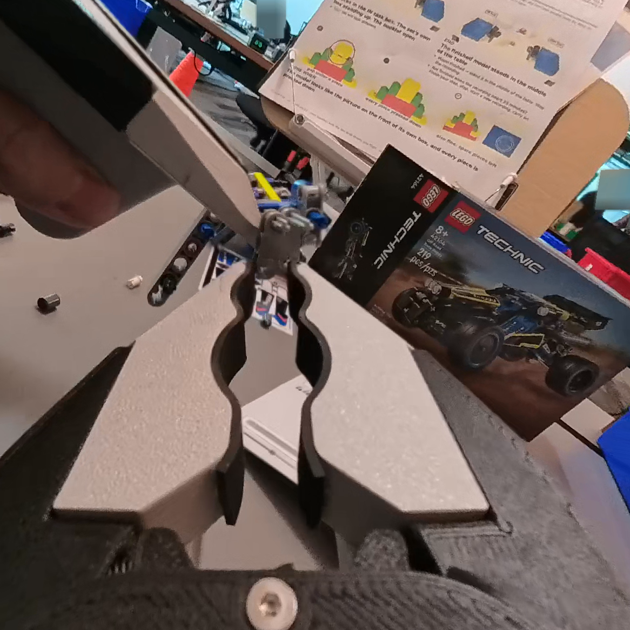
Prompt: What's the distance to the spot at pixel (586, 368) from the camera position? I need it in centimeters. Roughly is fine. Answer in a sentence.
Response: In camera coordinates, the spot at pixel (586, 368) has a depth of 38 centimeters.

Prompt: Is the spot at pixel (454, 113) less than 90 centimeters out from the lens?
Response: Yes.

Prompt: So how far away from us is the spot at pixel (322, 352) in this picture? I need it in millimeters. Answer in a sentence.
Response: Relative to the camera, the spot at pixel (322, 352) sits at a depth of 96 millimeters.

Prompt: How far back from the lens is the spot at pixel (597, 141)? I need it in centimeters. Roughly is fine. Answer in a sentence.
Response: The spot at pixel (597, 141) lies at roughly 46 centimeters from the camera.

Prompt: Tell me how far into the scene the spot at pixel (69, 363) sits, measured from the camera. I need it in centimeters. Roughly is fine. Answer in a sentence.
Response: The estimated depth of the spot at pixel (69, 363) from the camera is 19 centimeters.

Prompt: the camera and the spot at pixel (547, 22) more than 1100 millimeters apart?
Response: No.

